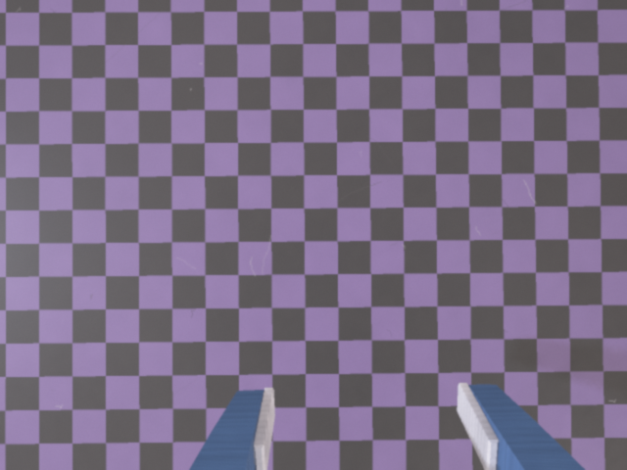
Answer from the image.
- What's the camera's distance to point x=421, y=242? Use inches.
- About 7.6 inches
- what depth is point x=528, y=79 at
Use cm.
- About 19.5 centimeters
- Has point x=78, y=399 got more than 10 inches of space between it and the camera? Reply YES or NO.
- NO
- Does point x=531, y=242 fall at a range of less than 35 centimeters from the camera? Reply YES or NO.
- YES
